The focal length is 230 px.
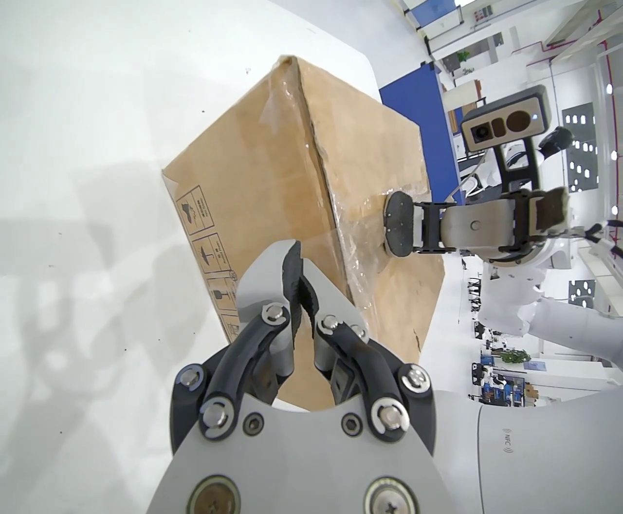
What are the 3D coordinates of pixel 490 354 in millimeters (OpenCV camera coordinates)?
(5035, 2440, 5989)

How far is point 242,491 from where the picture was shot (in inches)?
1.96

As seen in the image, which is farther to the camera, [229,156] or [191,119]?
[191,119]

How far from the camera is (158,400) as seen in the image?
186 millimetres

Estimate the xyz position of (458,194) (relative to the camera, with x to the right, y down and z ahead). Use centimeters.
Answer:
(67.7, -29.5, 98.8)

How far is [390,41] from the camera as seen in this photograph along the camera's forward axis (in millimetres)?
3590

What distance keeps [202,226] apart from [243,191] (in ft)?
0.208

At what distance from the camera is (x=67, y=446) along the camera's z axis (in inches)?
5.41

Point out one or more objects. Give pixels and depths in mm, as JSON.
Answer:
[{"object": "tape", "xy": [351, 234], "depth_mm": 141}, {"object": "box", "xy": [273, 160], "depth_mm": 131}]

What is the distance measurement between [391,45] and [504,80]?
153.44 inches

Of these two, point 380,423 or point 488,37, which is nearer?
point 380,423

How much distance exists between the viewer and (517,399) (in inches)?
204.61

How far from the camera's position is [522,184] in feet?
0.742

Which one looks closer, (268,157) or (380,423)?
(380,423)

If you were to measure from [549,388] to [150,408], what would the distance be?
27.955ft

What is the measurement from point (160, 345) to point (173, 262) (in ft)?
0.235

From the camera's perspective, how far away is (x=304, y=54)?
0.418 meters

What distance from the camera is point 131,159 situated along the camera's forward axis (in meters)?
0.189
